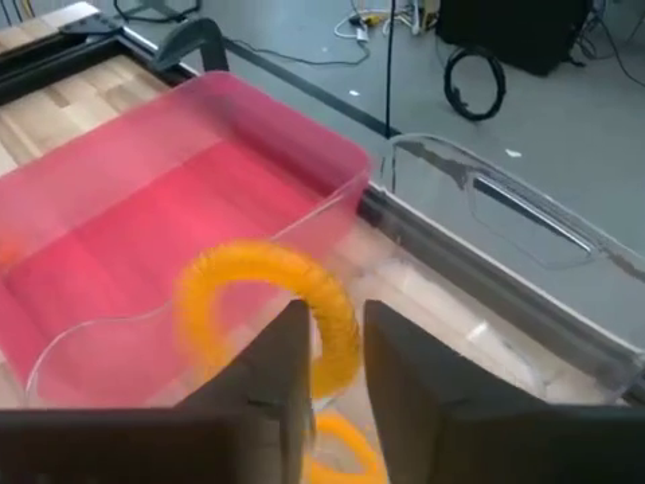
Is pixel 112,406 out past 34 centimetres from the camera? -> no
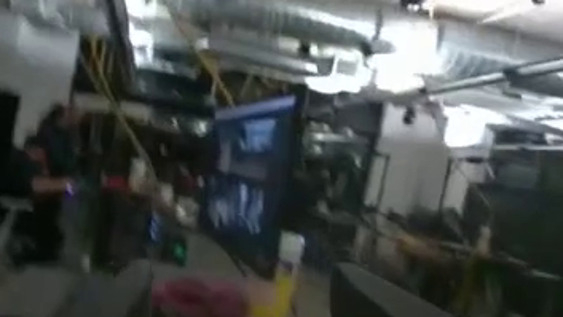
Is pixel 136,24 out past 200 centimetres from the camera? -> yes
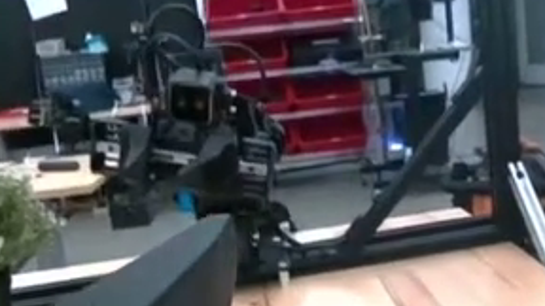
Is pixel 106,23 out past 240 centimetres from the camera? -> yes
